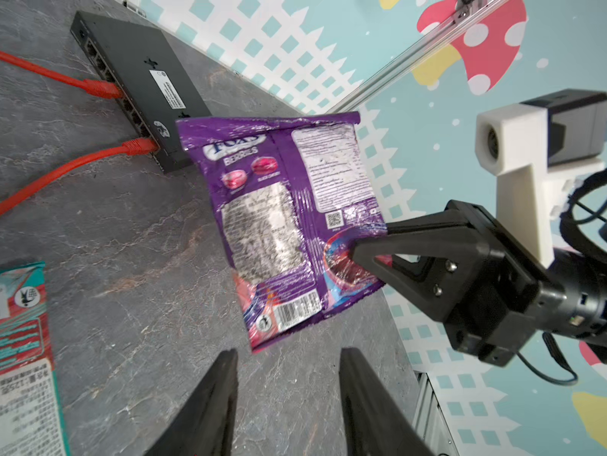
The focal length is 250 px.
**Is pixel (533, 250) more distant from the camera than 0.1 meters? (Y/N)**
Y

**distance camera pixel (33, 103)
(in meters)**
0.192 meters

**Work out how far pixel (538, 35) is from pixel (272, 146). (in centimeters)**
73.4 centimeters

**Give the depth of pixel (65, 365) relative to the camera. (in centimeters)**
16.1 centimeters

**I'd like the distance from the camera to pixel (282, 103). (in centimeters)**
59.8 centimeters

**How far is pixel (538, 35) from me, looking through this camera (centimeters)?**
57.0 centimeters

